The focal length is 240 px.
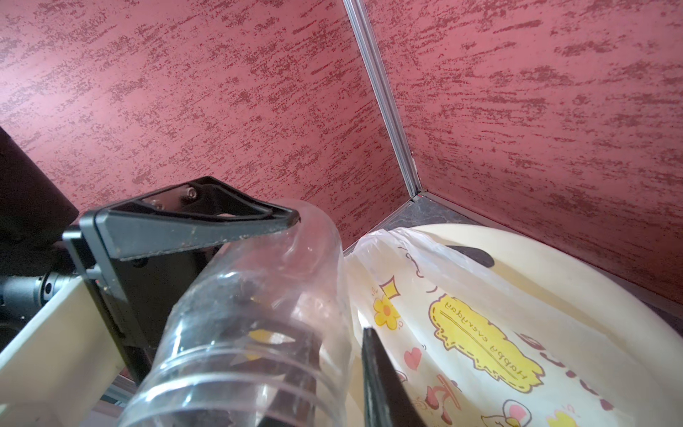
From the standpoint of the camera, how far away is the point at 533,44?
12.63 inches

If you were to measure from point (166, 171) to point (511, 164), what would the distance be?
0.726 metres

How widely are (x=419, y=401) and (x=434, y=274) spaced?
148 mm

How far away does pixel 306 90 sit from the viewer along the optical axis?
1.967ft

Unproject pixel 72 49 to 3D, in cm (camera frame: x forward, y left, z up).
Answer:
(42.4, 47.2, 26.3)

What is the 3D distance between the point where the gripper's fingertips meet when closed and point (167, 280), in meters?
0.100

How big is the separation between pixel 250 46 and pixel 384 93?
0.347m

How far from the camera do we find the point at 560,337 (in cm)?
17.3

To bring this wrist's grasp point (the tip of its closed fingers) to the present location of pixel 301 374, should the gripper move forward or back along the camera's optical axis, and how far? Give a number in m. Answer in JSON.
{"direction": "back", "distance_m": 0.024}

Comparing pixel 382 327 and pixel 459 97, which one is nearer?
pixel 382 327

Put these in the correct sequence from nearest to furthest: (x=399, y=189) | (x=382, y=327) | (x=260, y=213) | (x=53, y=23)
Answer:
(x=260, y=213) < (x=382, y=327) < (x=53, y=23) < (x=399, y=189)

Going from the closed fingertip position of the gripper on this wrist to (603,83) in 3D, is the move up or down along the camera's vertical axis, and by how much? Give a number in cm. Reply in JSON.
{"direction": "up", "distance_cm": 18.9}

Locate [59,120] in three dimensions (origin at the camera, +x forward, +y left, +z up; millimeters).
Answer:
(447, 522, 154)

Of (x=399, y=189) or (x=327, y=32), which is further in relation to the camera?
(x=399, y=189)

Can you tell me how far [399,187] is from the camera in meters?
0.822

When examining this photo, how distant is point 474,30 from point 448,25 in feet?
0.166

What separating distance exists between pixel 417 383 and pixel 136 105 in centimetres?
65.9

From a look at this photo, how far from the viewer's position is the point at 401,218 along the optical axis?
0.742 meters

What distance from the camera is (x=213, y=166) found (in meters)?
0.575

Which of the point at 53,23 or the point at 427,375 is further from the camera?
the point at 53,23

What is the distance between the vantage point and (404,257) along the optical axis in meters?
0.259

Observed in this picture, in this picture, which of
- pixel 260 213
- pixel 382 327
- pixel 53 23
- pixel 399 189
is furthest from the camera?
pixel 399 189

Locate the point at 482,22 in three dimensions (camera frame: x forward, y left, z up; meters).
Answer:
(0.360, -0.219, 0.262)

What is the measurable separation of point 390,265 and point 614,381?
0.170 m

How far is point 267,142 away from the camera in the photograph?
0.604 m

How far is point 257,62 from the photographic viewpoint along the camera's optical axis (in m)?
0.539

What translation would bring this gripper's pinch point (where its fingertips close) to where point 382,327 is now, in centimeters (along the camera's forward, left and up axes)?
(17.5, -5.1, -7.4)
